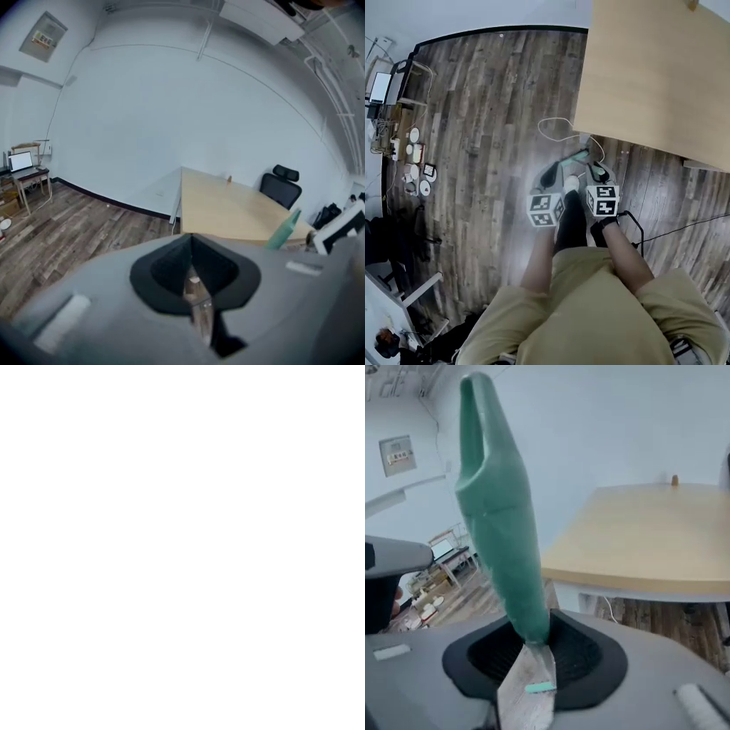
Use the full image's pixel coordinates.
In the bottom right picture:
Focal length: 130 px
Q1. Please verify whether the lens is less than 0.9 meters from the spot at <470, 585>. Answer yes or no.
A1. No.

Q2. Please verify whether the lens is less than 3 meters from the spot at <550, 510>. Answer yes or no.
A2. Yes.

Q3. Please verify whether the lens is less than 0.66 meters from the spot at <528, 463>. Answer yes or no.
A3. No.

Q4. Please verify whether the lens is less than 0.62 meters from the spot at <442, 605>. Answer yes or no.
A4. No.

